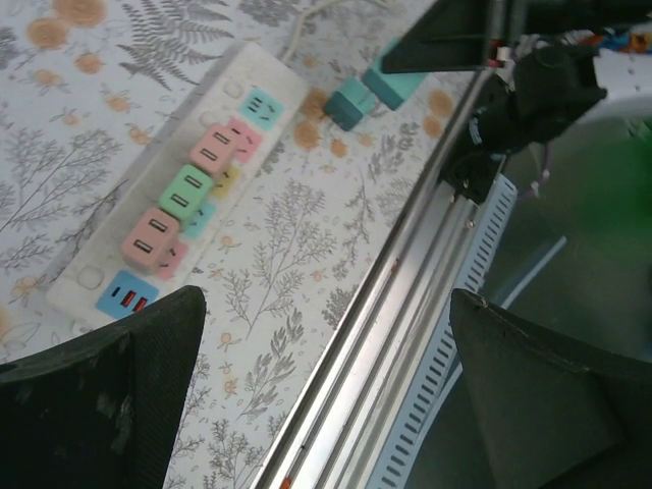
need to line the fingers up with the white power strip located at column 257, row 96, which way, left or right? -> left
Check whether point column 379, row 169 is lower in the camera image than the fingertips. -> no
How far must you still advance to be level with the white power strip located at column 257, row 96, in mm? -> 274 mm
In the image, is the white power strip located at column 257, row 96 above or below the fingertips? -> above
